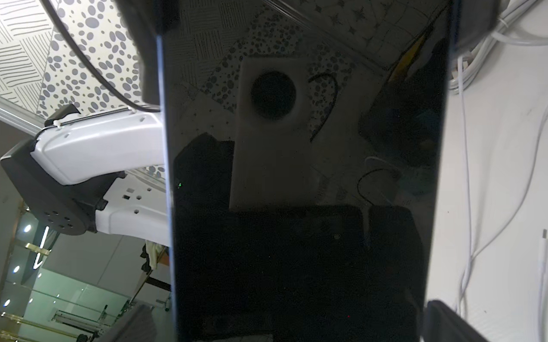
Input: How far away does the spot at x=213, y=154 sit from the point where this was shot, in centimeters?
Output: I'd estimate 7.7 cm.
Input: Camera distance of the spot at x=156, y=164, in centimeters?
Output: 33.6 cm from the camera.
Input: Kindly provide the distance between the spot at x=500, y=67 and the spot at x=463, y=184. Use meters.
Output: That's roughly 0.153 m.
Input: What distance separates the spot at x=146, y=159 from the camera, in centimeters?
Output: Roughly 33.3 cm from the viewpoint.
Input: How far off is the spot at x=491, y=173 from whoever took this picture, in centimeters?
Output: I'd say 30.6 cm.
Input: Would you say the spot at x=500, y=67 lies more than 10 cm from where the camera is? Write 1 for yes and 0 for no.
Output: 1
